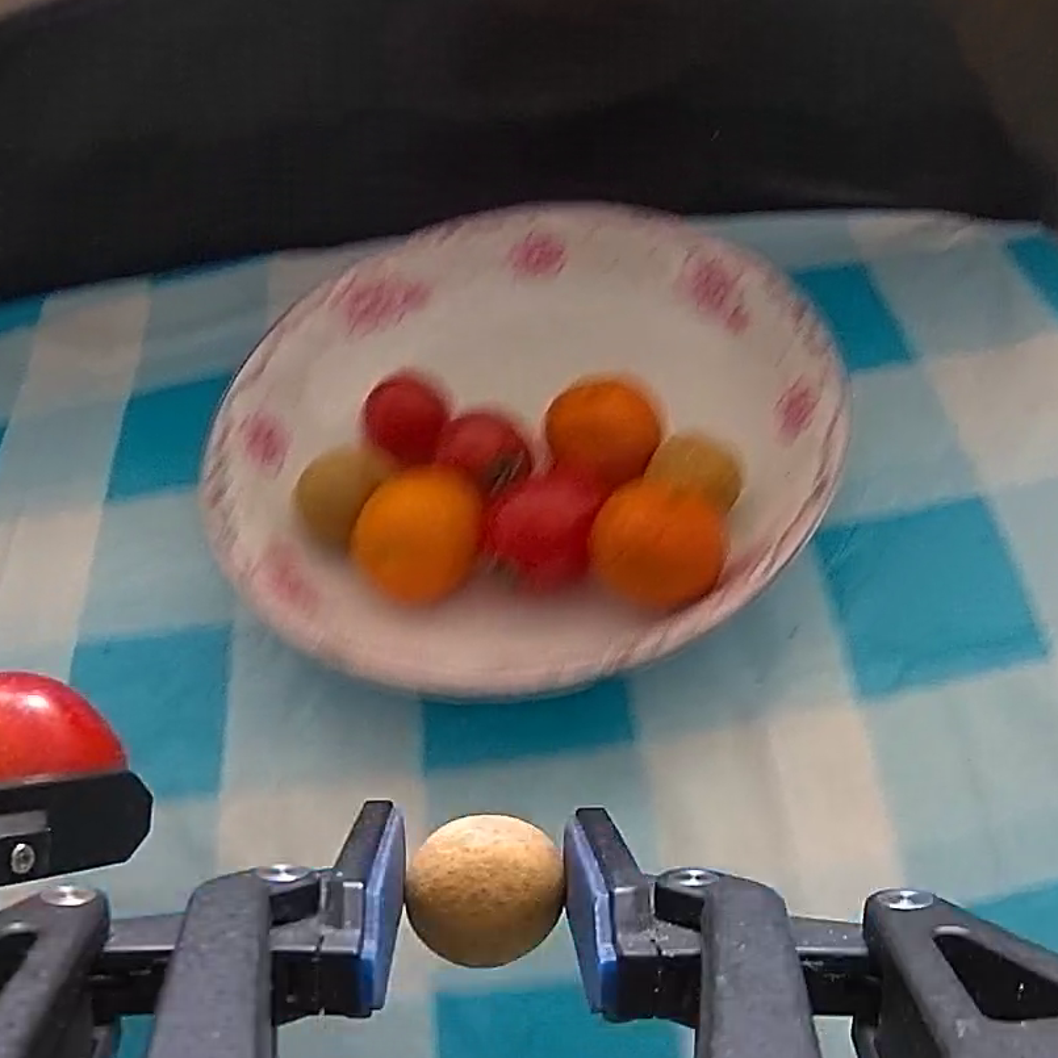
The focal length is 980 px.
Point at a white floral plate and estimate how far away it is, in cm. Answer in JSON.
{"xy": [509, 308], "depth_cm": 31.6}
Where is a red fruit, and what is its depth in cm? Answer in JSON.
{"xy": [406, 409], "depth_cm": 27.5}
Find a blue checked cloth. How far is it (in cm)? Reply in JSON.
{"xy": [998, 694], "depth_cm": 22.0}
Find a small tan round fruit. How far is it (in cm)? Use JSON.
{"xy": [486, 878], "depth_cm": 13.3}
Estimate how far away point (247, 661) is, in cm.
27.4
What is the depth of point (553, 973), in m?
0.21
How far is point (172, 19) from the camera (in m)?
0.28
